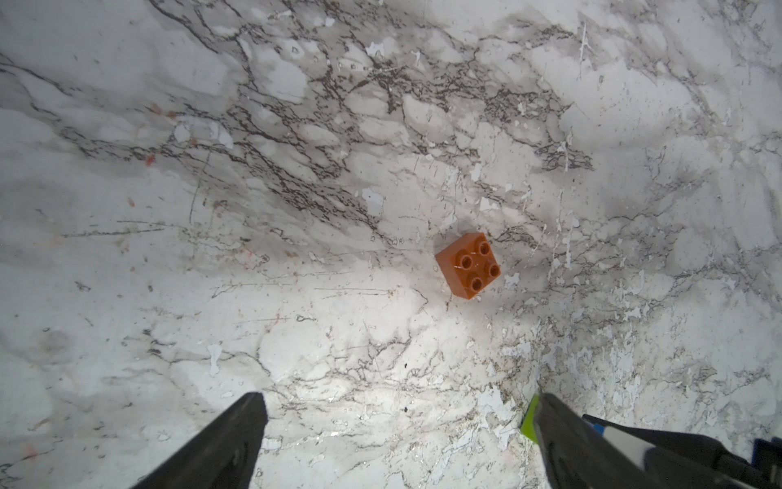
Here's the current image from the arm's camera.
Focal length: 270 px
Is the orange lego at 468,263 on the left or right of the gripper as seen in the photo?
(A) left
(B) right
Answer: B
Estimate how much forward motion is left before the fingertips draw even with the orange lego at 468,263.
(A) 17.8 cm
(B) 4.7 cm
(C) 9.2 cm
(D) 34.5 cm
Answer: C
